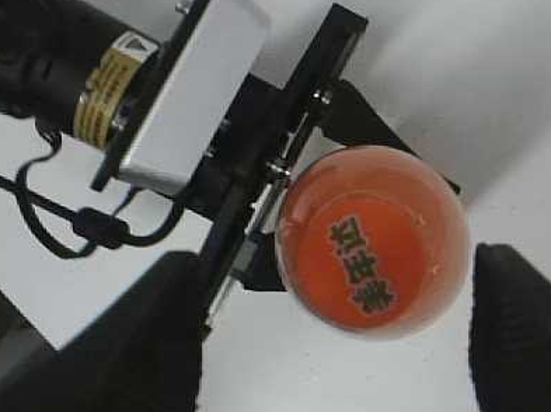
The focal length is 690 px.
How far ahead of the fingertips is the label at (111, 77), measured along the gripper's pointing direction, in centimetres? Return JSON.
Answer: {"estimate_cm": 18}
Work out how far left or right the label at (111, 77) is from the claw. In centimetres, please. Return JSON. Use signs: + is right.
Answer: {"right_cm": -9}
